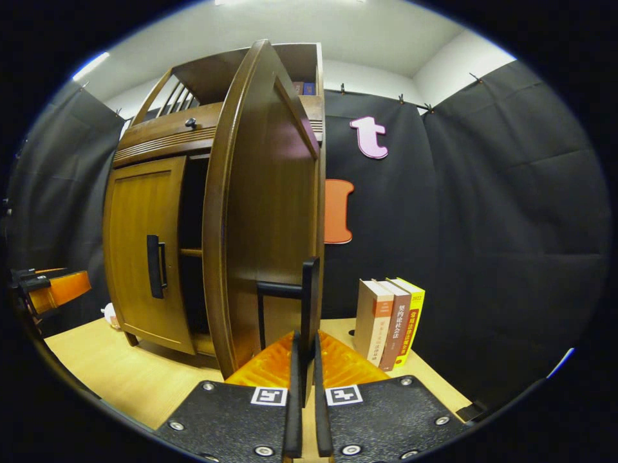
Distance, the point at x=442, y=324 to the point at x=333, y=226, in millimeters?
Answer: 805 millimetres
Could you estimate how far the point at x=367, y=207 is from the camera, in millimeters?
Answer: 905 millimetres
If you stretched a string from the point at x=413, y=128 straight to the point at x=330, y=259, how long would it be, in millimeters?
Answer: 945 millimetres
